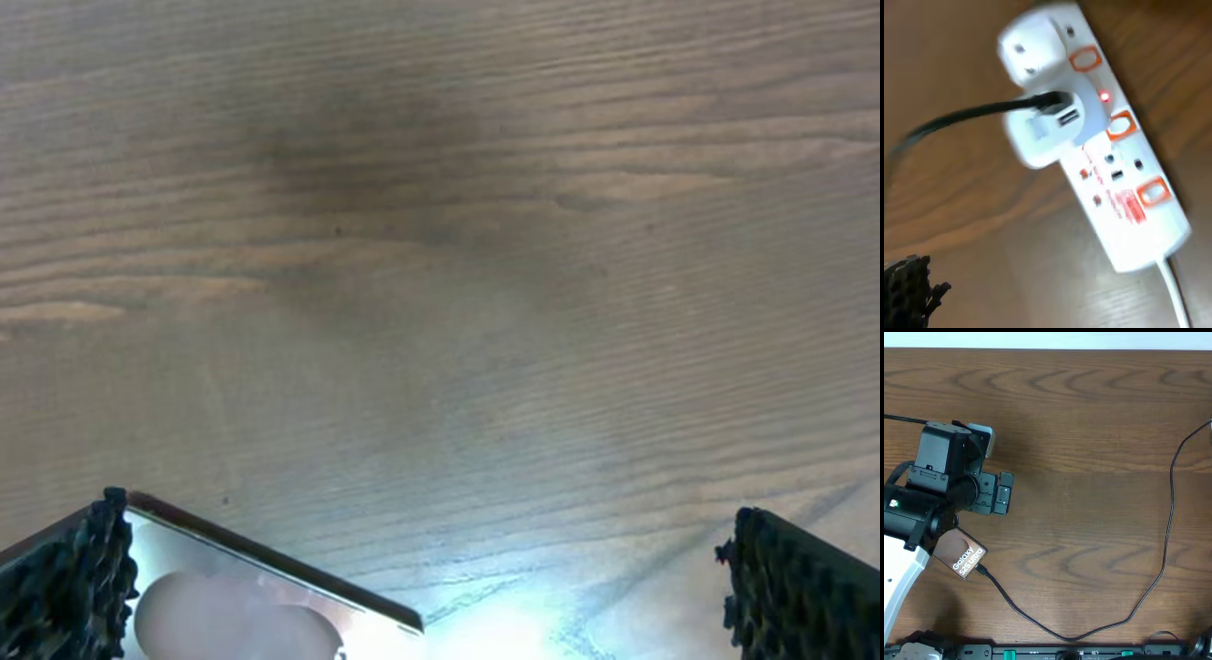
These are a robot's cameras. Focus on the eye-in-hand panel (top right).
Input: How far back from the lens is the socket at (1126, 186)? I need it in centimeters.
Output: 21.4cm
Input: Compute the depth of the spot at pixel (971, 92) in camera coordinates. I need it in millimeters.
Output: 274mm
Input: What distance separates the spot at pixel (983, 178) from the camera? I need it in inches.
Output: 11.1in
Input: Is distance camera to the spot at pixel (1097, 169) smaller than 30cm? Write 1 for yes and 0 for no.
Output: 1
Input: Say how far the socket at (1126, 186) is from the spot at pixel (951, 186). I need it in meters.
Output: 0.173m
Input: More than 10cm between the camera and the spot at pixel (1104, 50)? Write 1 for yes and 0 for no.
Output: 1
